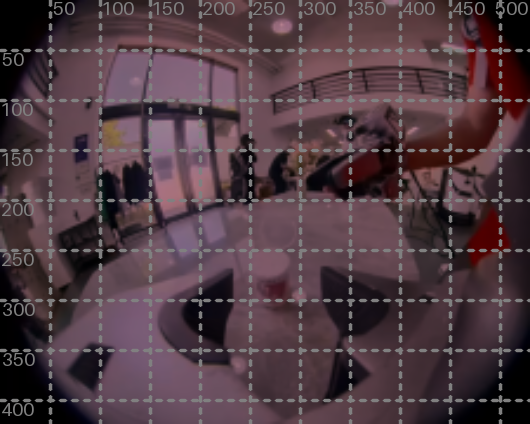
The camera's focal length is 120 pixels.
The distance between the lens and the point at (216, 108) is 248 cm.
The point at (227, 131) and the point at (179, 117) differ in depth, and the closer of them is the point at (179, 117).
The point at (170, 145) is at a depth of 202 cm.
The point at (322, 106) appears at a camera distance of 257 cm.
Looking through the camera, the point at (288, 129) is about 429 cm away.
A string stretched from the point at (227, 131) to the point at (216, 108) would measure 67 cm.
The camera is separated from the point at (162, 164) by 199 cm.
